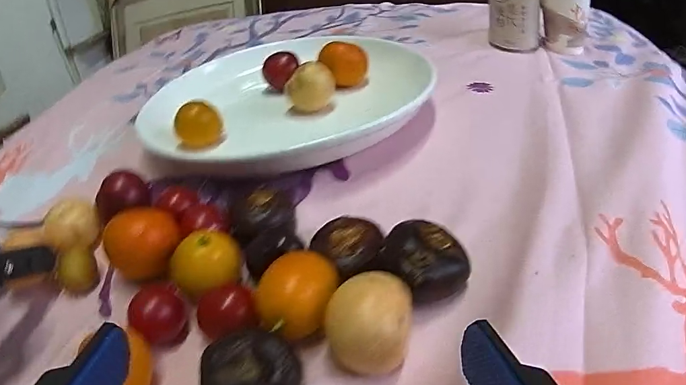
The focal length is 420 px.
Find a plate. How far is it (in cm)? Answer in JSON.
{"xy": [251, 115], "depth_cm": 36.3}
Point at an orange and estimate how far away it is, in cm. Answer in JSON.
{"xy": [295, 289], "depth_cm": 16.8}
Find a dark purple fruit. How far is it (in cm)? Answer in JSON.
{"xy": [419, 252], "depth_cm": 17.9}
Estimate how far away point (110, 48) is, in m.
1.492
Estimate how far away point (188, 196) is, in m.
0.249
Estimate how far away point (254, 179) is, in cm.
29.1
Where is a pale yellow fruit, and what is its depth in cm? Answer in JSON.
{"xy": [367, 319], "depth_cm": 15.1}
